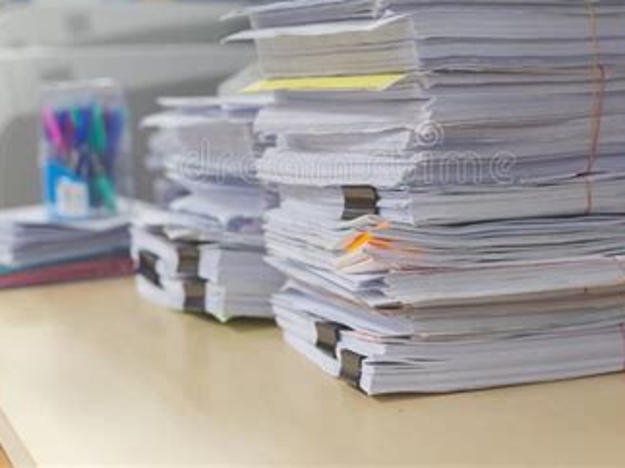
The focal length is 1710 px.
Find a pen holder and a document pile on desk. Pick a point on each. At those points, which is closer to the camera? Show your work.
Pen holder: pixel (84, 149), depth ≈ 164.0 cm
Document pile on desk: pixel (523, 175), depth ≈ 120.3 cm
Comparison: 120.3 < 164.0
Closer to the camera: document pile on desk
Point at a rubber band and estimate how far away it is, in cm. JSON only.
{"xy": [596, 87], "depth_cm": 122.0}
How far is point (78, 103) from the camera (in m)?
1.662
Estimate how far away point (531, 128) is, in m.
1.202
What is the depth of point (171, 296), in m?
1.416
